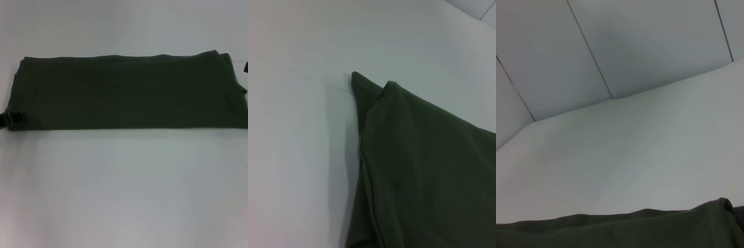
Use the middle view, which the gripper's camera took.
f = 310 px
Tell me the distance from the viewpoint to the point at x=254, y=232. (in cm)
17.6 centimetres

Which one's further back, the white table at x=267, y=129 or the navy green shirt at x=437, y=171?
The navy green shirt

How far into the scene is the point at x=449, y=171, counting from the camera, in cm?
31.4 centimetres

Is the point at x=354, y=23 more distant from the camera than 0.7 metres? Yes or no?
No

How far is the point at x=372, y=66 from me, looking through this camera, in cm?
38.5 centimetres

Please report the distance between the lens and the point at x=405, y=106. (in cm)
34.8 centimetres

